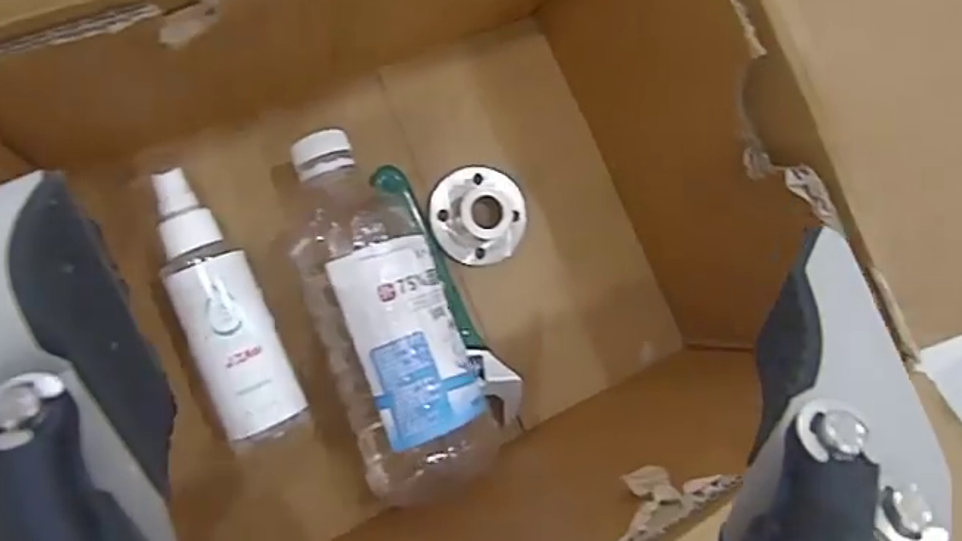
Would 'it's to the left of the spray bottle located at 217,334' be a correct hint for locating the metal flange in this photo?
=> no
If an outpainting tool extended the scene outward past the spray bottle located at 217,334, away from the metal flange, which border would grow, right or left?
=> left
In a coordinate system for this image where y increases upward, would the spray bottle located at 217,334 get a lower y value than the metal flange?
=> yes
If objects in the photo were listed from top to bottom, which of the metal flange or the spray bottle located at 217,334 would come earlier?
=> the metal flange
